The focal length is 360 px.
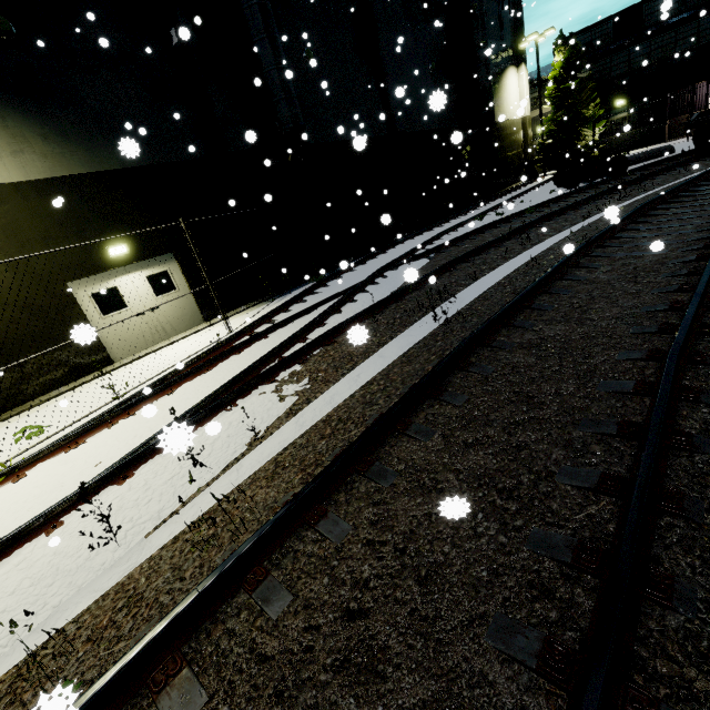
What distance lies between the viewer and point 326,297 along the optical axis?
30.7 feet

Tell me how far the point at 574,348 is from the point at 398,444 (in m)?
2.51

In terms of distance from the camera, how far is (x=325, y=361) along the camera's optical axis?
19.9 feet

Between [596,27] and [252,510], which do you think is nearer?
[252,510]

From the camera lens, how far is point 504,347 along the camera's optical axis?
472 cm

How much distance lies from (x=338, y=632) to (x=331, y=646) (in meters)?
0.08

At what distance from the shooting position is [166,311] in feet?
37.8

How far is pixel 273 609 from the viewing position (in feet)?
7.71

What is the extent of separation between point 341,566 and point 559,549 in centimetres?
143

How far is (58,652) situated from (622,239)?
1059 cm

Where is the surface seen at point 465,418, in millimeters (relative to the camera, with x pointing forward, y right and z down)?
(3627, 1128, 652)

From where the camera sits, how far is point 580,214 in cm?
1159

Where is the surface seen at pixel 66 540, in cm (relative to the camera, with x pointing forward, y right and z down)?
(354, -288, 185)

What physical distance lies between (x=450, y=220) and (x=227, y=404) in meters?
17.6

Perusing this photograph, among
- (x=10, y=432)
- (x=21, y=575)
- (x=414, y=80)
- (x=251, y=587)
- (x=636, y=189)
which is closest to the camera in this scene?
(x=251, y=587)

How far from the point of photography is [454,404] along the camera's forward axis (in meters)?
3.89

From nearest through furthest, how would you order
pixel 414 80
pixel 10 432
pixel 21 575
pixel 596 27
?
pixel 21 575
pixel 10 432
pixel 414 80
pixel 596 27

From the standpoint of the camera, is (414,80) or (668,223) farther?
(414,80)

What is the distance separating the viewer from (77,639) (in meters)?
2.63

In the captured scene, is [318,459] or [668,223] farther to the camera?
[668,223]

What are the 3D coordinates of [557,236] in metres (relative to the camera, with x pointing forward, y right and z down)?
(10.11, 5.77, -3.36)

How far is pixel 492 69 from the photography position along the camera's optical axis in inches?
1038

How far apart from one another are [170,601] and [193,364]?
5471 millimetres
